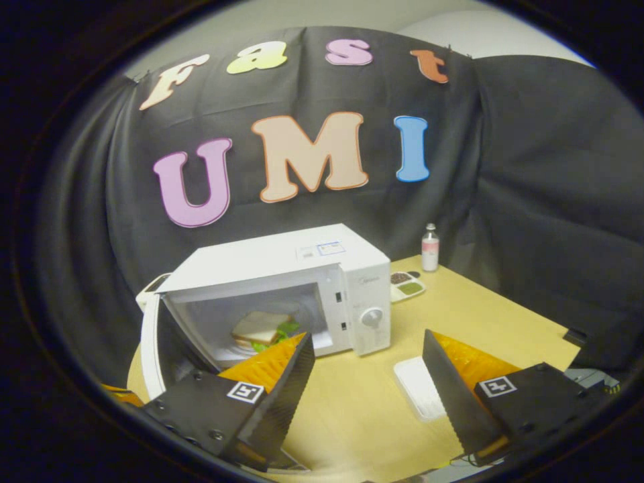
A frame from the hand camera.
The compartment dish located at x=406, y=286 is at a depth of 65.5 centimetres.
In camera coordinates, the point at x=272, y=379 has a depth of 8.4 centimetres.
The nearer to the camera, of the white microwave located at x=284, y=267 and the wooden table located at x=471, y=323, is the white microwave.
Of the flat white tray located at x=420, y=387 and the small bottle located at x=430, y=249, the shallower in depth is the flat white tray.
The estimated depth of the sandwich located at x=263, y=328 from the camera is 41.6 centimetres.
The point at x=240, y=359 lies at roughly 38.3 centimetres from the camera.
